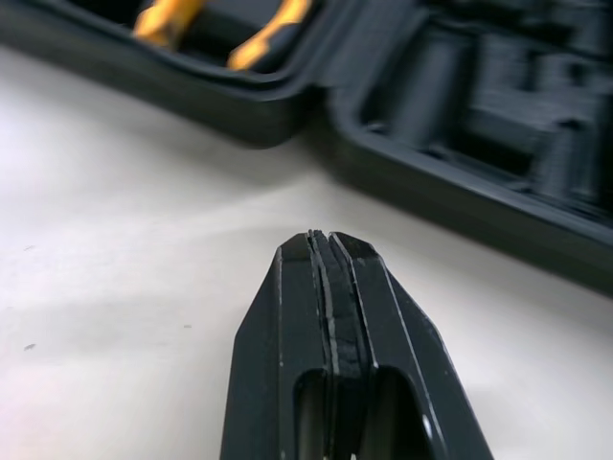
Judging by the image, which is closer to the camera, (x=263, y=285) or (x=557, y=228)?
(x=263, y=285)

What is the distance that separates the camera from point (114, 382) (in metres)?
0.103

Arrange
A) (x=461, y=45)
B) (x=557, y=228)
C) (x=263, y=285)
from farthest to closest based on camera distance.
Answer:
(x=461, y=45) → (x=557, y=228) → (x=263, y=285)

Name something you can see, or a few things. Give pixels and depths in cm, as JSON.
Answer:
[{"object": "case", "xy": [460, 144], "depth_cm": 11.5}]

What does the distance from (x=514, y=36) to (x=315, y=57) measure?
0.247ft

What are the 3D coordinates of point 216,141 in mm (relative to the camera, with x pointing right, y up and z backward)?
(-32, 31, -132)

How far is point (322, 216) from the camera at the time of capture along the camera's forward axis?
0.391ft

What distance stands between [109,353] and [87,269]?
0.028m

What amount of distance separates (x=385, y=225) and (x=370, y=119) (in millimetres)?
33

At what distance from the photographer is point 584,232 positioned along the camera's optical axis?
9.7 centimetres

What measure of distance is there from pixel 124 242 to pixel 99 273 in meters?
0.012

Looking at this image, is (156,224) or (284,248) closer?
(284,248)

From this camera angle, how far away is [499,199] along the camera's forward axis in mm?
99

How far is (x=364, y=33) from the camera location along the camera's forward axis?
12.5 centimetres

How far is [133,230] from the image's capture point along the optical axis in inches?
4.85

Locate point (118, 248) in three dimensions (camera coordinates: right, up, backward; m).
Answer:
(-0.061, -0.006, -0.121)

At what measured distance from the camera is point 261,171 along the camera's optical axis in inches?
4.99

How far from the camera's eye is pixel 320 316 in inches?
2.41
